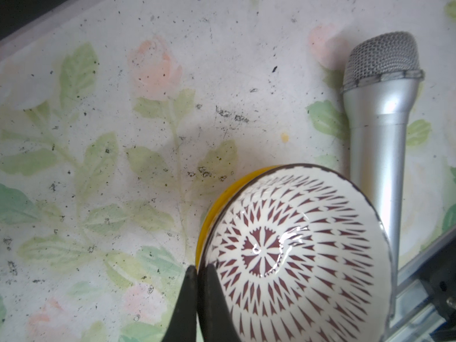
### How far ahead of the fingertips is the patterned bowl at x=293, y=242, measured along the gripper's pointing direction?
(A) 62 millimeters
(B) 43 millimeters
B

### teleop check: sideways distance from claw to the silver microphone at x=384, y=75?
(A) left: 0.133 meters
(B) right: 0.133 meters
B

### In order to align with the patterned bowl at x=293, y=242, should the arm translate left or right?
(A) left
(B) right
B

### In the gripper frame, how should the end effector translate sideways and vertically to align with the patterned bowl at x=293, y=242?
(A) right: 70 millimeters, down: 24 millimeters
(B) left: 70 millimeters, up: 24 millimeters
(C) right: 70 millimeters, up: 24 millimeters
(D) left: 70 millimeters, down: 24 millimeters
A

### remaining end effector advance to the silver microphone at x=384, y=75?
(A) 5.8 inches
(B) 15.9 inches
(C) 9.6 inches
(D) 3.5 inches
D

